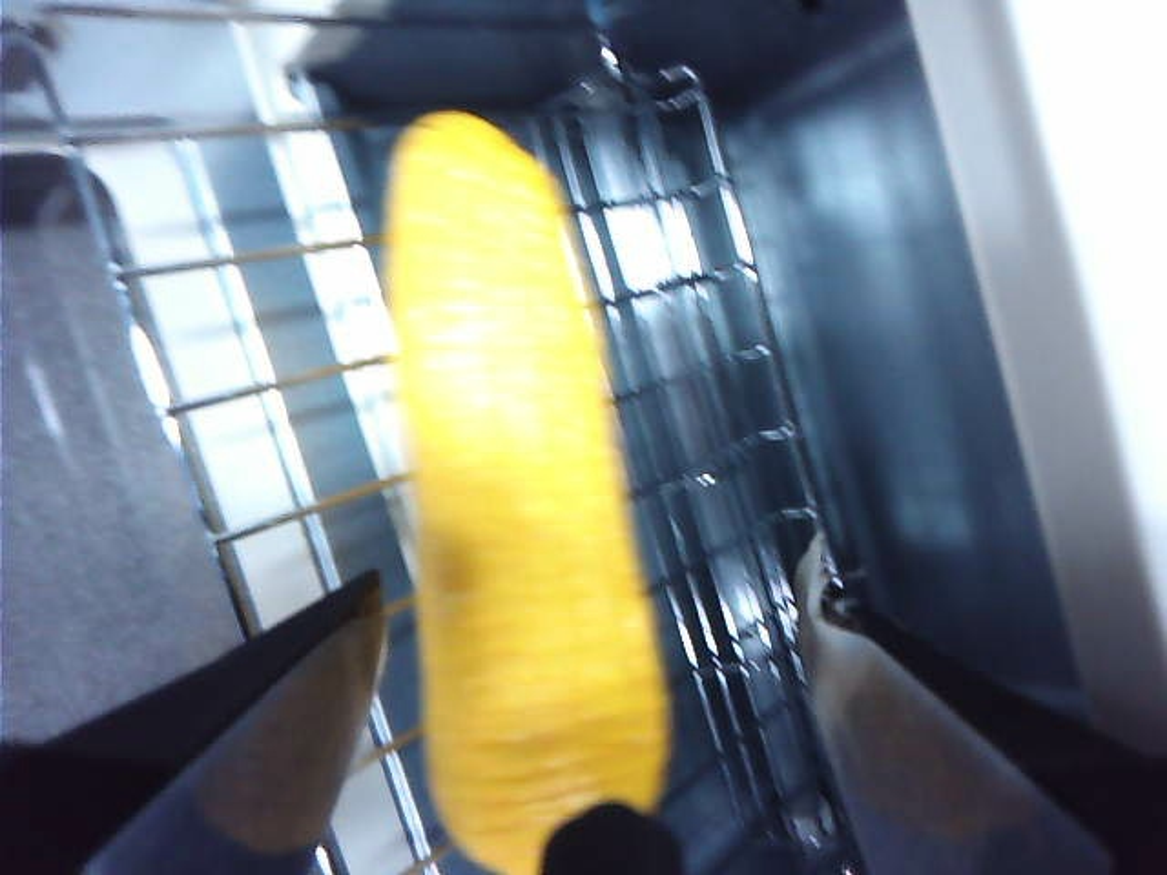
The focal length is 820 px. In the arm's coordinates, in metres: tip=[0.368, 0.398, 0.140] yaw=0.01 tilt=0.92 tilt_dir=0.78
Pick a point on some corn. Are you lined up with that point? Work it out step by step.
Corn: pixel (518, 602)
Going straight down, the gripper lands at: (597, 593)
Offset right in the picture ≈ 0.000 m
Offset up in the picture ≈ -0.002 m
Picture right, in the arm's axes = (cos(yaw), sin(yaw)) = (cos(0.01), sin(0.01)) = (1.000, 0.010)
Picture up, in the arm's axes = (-sin(yaw), cos(yaw)) = (-0.010, 1.000)
Move = offset right × picture right + offset up × picture up = 0.000 × (1.000, 0.010) + (-0.002) × (-0.010, 1.000) = (0.000, -0.002) m
Goal = tip + move = (0.368, 0.398) + (0.000, -0.002) = (0.368, 0.396) m
Distance to move = √(0.000² + (-0.002)²) = 0.002 m
Lined up (within 0.02 m)? 0.002 < 0.02, so yes
